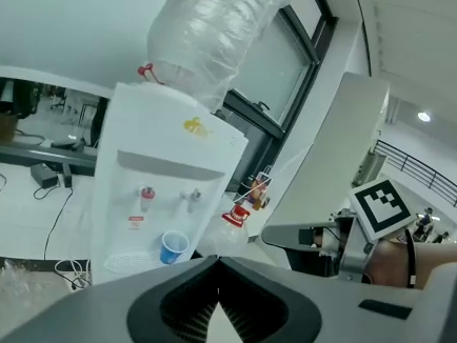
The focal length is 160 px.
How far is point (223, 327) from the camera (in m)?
0.663
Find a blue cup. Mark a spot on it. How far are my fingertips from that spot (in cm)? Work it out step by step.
Where the fingertips would meet: at (226, 256), depth: about 11.0 cm
Blue cup: at (174, 246), depth: about 40.9 cm
Ahead = object depth - fingertip depth = 40.9 - 11.0 = 29.9 cm
Right of the fingertips: about -12.0 cm
Down from the fingertips: about 12.0 cm
Distance = sqrt(ahead^2 + right^2 + down^2) = sqrt(29.9^2 + (-12.0)^2 + 12.0^2) = 34.4 cm
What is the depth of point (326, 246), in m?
0.163
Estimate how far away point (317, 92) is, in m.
1.229
